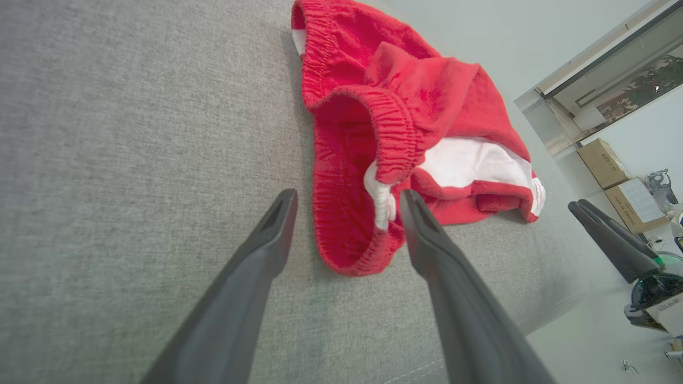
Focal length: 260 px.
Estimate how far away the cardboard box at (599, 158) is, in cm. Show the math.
Real size ≈ 49.7 cm
Opposite edges: (589, 143), (617, 184)
Apparent size = √((617 − 589)² + (184 − 143)²) = 50 px
Distance from the camera = focal length × real size ÷ apparent size = 260 × 49.7 ÷ 50 = 258.4 cm
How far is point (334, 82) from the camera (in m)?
0.166
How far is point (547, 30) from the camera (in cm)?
78.4
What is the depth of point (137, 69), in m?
0.110
